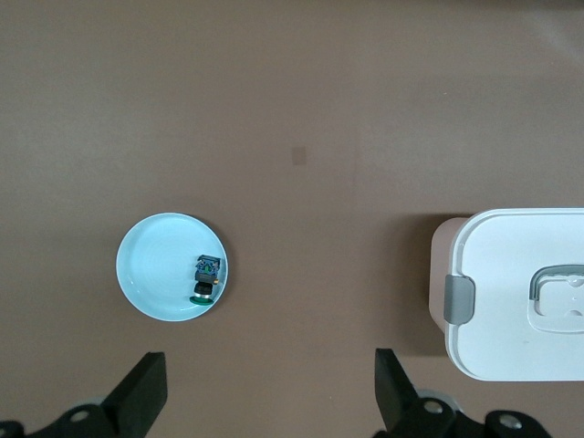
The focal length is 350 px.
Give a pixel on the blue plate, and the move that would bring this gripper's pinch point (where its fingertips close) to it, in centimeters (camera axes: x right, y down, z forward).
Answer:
(151, 273), offset (-23.5, 2.4, 43.6)

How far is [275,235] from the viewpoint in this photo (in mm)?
602

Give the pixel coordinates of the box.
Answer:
(510, 301)

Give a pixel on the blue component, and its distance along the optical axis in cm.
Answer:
(205,276), 57.5 cm

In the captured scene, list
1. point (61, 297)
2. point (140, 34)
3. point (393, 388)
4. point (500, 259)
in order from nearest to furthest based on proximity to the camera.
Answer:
point (393, 388) < point (500, 259) < point (140, 34) < point (61, 297)

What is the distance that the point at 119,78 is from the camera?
1.873 ft

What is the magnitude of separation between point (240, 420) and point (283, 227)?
35.9 cm

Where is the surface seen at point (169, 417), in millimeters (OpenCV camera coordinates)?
(-227, 351, 632)

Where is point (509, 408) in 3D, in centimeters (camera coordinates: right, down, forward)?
(39.2, 33.9, 64.1)

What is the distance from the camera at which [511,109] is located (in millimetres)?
587

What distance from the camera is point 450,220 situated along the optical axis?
22.35 inches

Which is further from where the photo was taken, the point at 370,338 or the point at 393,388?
the point at 370,338

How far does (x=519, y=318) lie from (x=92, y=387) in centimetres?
69.6

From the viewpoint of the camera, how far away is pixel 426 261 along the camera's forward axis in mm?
611

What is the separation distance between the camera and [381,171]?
0.594 m

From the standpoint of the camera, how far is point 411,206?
60.1 cm

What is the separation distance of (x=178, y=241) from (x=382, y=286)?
359 mm

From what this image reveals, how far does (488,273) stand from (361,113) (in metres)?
0.311

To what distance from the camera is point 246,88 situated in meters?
0.576

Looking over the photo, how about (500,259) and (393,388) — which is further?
(500,259)
